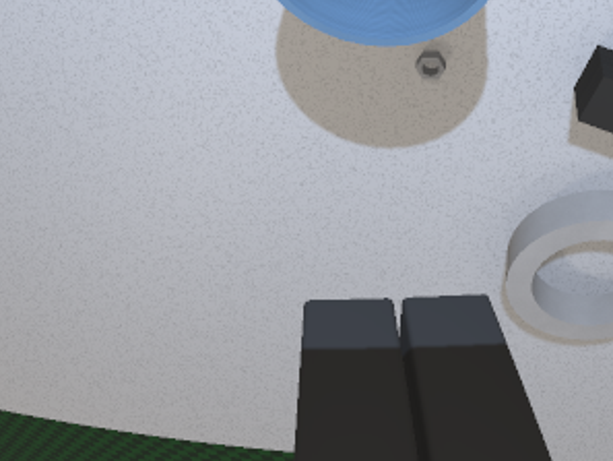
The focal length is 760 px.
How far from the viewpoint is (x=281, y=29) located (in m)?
0.370

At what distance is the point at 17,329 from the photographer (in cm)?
64.7

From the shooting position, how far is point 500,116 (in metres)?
0.380

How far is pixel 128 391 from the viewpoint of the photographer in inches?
26.70

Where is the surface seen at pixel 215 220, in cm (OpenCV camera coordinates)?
(-5.7, -0.6, 48.2)

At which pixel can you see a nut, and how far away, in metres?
(430, 58), 0.356 metres

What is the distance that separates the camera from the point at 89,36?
1.301 feet

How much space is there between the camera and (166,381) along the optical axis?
647mm

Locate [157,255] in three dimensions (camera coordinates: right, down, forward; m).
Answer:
(-0.102, 0.018, 0.521)

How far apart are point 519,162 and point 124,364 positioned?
39.6 cm

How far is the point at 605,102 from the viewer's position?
0.329 meters

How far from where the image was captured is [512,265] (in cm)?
42.2
